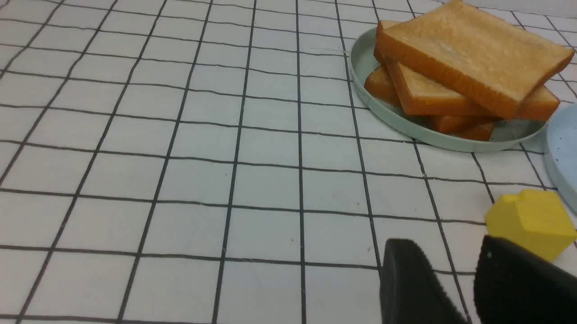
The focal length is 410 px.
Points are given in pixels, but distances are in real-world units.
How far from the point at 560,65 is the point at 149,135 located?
0.316 metres

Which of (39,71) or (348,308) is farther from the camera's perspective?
(39,71)

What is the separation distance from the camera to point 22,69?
0.331 metres

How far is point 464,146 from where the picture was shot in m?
0.319

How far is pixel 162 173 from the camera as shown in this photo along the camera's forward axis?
0.275 m

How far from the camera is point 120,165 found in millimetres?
275

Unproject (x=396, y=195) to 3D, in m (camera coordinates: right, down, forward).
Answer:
(0.075, 0.020, 0.289)

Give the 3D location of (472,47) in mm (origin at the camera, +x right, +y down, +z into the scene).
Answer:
(141, -94, 320)

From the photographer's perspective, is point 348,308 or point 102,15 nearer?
point 348,308

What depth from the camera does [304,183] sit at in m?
0.286

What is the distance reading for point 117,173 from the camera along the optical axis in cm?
27.0

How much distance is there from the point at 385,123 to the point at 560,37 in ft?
1.117

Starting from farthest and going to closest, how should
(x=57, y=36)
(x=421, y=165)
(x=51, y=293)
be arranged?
(x=57, y=36)
(x=421, y=165)
(x=51, y=293)

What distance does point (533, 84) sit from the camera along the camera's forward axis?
29.2 cm

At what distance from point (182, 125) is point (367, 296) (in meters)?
0.181

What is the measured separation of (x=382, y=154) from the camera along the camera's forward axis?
1.038 feet

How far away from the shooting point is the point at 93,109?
310mm

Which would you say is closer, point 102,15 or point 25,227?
point 25,227

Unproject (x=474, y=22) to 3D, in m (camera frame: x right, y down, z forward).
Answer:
(0.153, -0.122, 0.342)

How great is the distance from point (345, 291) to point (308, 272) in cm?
2.4

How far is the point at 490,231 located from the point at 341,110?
0.148 meters

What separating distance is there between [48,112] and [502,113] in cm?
32.9

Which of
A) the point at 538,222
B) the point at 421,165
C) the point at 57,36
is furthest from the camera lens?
the point at 57,36
